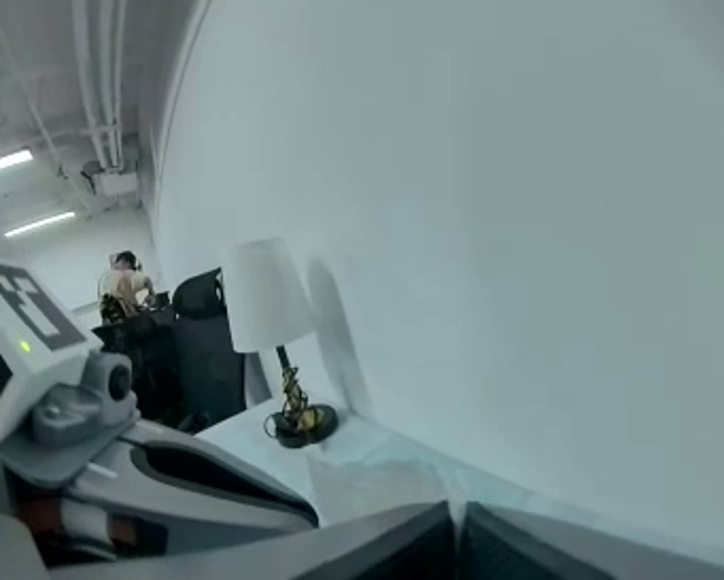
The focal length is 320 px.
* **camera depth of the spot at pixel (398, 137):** 16.0 inches.
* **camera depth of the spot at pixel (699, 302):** 6.4 inches.
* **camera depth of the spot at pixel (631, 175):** 7.8 inches.
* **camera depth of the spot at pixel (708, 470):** 6.1 inches.
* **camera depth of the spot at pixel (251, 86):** 29.8 inches.
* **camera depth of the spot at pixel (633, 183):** 7.8 inches.
